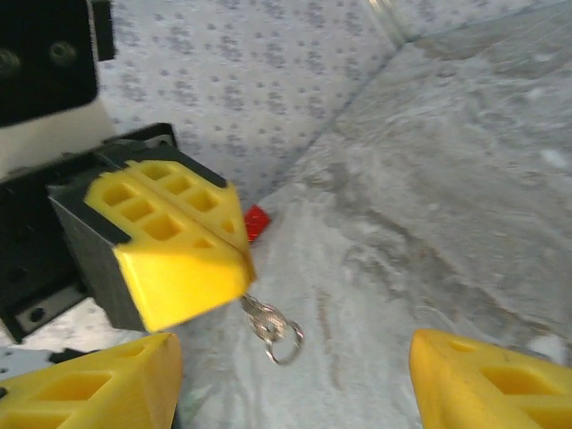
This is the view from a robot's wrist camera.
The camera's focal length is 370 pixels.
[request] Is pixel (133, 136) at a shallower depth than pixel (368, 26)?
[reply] Yes.
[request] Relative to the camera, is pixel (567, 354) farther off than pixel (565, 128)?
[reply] No.
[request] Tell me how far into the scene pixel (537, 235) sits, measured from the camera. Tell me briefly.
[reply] Maybe 11.2 inches.
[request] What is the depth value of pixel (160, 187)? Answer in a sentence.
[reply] It's about 5.2 inches away.
